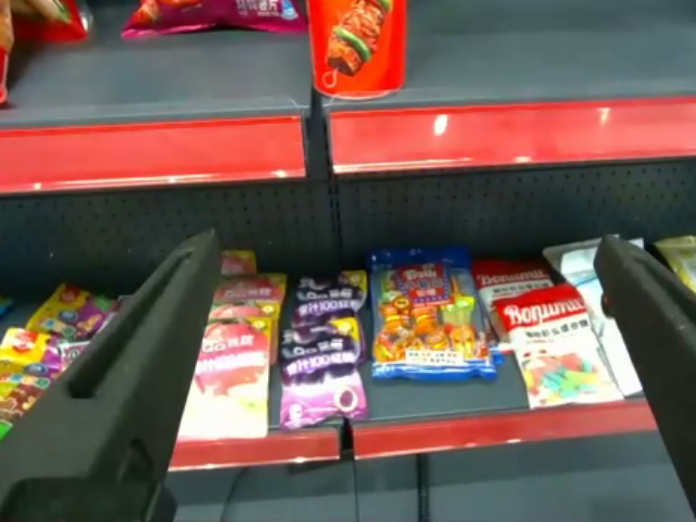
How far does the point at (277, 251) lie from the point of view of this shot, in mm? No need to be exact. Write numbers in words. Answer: seven hundred seventy-two millimetres
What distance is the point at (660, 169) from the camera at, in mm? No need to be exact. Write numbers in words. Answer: seven hundred fourteen millimetres
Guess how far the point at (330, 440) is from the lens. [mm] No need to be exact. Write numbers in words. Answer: five hundred eighty-one millimetres
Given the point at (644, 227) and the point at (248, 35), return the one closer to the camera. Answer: the point at (248, 35)
